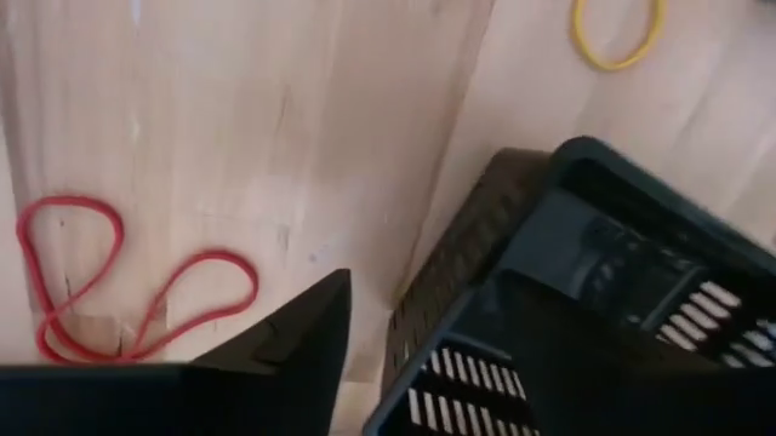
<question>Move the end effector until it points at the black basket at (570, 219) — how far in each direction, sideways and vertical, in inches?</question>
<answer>Slide 2.5 inches right and 0.1 inches up.</answer>
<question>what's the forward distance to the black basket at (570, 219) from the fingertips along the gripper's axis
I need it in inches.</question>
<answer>Around 2.1 inches forward.</answer>
